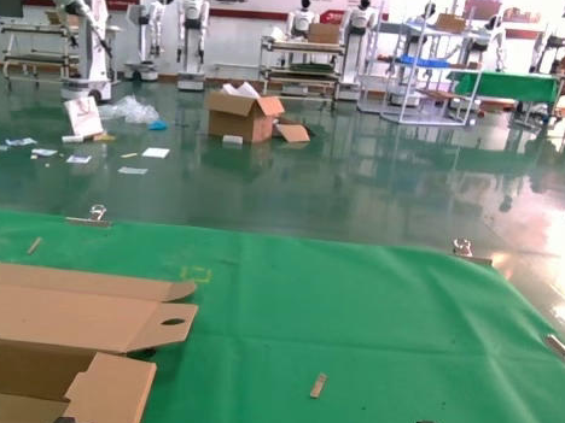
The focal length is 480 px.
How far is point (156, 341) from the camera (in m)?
0.421
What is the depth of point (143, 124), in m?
4.444
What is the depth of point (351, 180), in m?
3.389
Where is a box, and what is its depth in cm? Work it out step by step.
Pixel: (242, 117)
Edge pixels: (209, 114), (274, 120)
Size in the image = √((274 − 209)² + (120 − 114)²) = 65 px
Physical size ≈ 57.2 cm
Distance from the camera = focal length × physical size ÷ size in the image = 480 × 57.2 ÷ 65 = 422.4 cm
